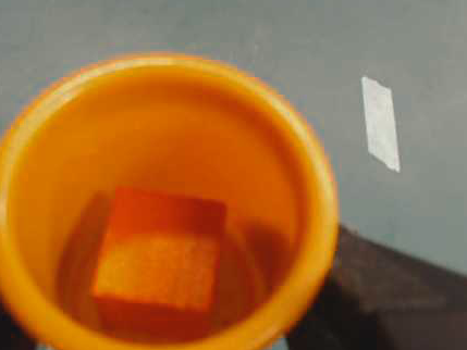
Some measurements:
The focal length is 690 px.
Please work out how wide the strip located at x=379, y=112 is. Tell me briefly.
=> Best guess: 1.2cm.
